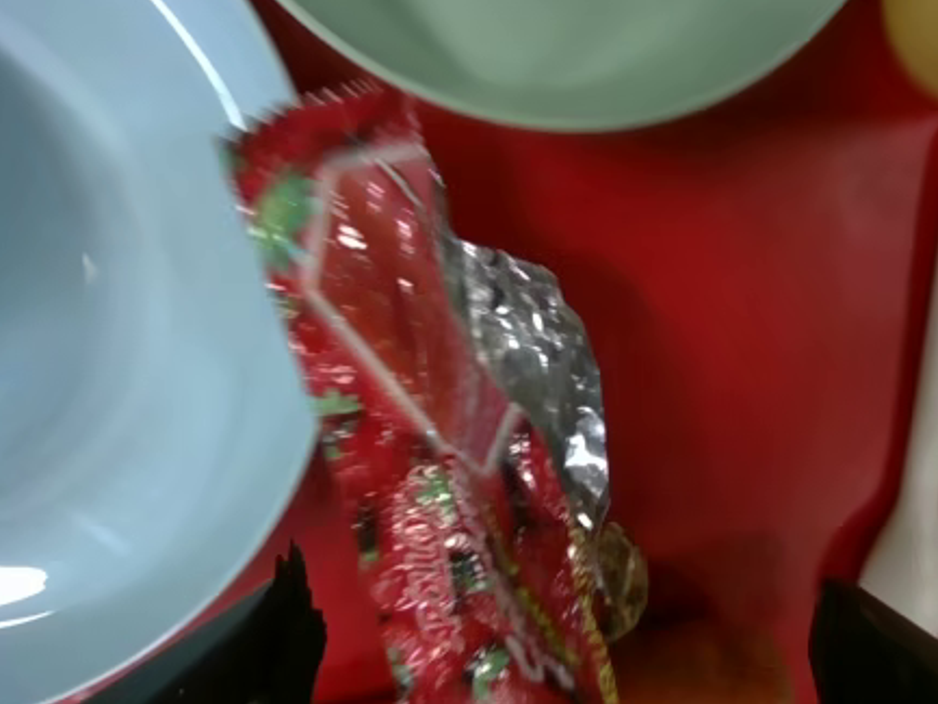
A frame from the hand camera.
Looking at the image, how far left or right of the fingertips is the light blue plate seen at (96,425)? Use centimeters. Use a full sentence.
The lateral offset of the light blue plate seen at (96,425) from the gripper fingertips is 10.0cm left.
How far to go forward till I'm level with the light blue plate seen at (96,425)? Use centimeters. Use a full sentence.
The approach depth from the fingertips to the light blue plate seen at (96,425) is about 5.7cm.
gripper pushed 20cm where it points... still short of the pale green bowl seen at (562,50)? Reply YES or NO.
NO
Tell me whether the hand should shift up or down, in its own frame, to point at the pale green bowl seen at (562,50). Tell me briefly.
It's up in the gripper's frame.
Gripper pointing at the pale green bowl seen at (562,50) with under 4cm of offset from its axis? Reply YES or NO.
NO
